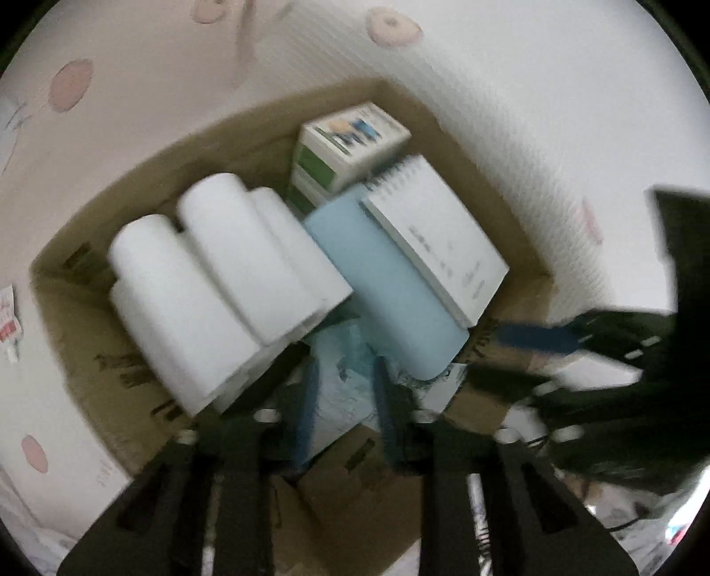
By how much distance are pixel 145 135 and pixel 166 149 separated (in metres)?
0.258

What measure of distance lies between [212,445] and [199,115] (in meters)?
0.416

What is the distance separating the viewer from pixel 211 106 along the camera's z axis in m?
0.287

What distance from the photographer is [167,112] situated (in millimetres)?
259

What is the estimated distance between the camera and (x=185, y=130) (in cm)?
28.0

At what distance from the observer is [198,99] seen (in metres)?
0.278

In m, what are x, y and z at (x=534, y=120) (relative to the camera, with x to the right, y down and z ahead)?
(0.192, -0.186, 0.196)

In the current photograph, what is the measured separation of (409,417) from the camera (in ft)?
0.276

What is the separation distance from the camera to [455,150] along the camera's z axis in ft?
0.736

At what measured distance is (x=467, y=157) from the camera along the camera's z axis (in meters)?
0.225

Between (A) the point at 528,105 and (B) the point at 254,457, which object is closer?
(B) the point at 254,457

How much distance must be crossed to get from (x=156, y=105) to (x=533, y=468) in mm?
513

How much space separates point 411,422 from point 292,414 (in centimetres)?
4.0

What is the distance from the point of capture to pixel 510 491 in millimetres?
49

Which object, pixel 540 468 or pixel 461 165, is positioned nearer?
pixel 540 468

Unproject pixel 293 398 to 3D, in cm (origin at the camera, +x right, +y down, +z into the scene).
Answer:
(-2.2, 3.7, 9.3)

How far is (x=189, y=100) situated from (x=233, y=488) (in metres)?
0.458

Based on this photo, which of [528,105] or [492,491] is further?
[528,105]

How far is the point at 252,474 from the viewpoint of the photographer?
5.5cm

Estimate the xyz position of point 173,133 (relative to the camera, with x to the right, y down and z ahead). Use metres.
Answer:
(-0.254, -0.230, 0.272)
